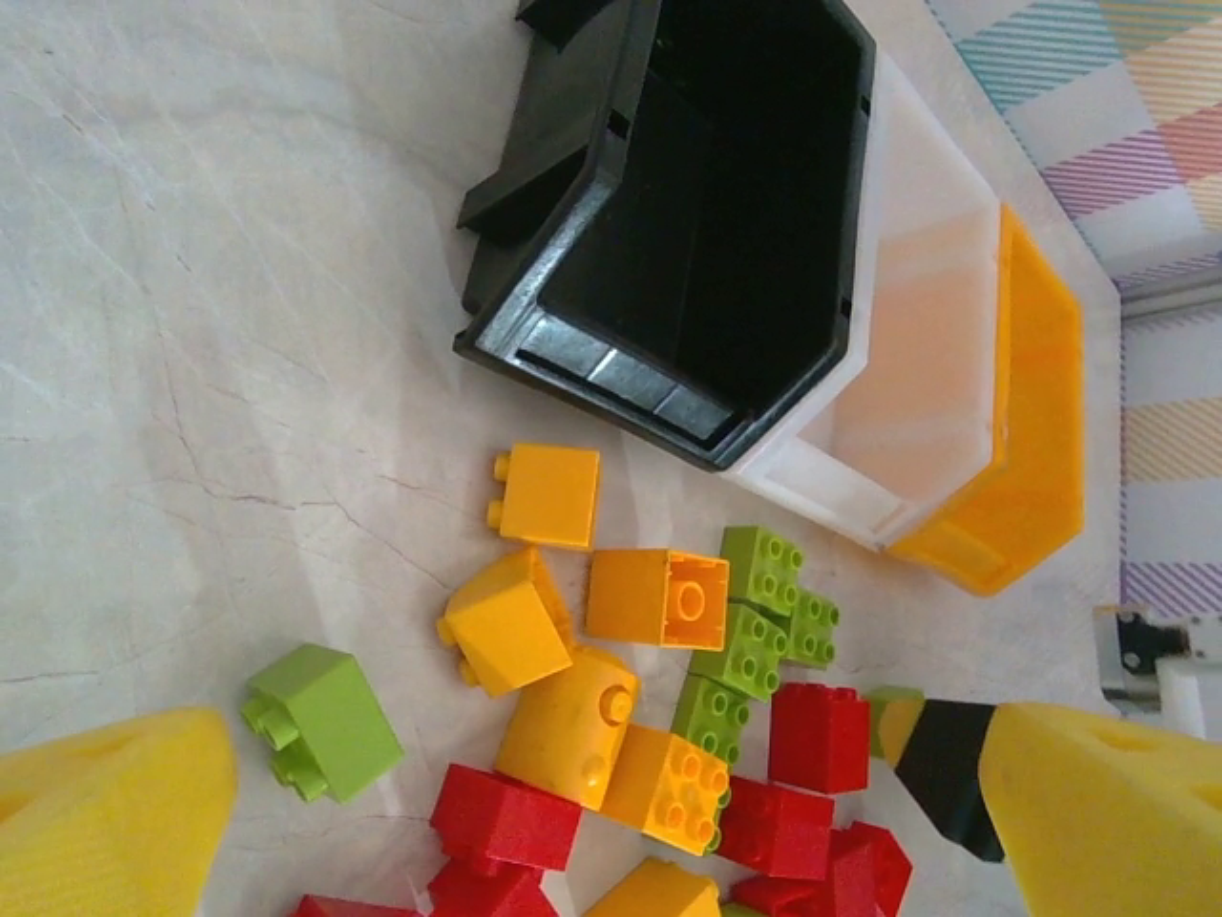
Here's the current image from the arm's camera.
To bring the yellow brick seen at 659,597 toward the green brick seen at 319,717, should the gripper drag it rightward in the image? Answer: no
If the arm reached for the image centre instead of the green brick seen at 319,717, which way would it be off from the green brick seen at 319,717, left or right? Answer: right
